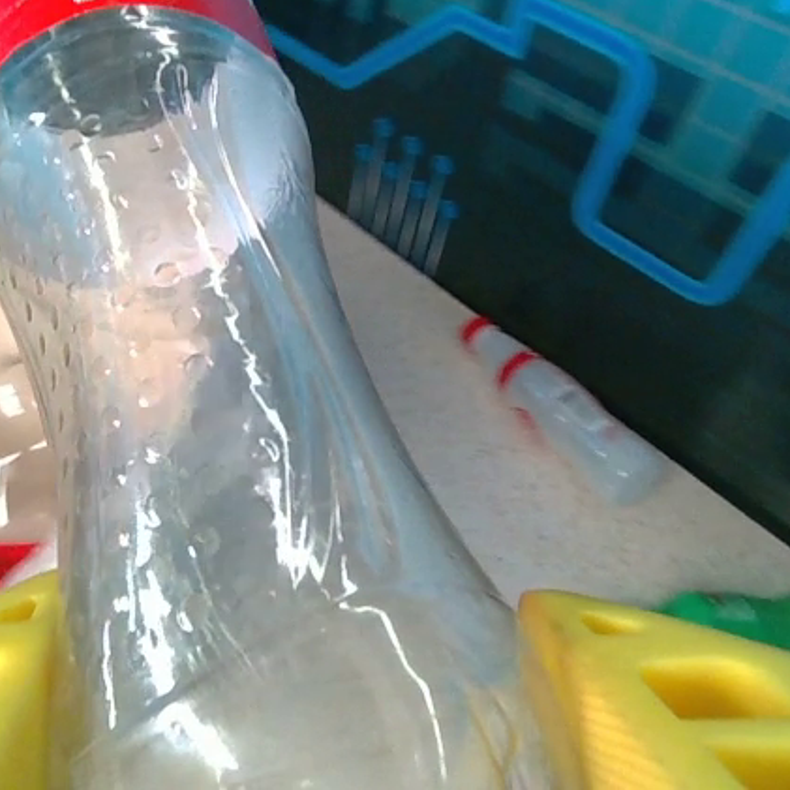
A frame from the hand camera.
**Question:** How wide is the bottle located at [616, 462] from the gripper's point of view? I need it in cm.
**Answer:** 4.7 cm

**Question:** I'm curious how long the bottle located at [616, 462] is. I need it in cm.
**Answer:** 21.1 cm

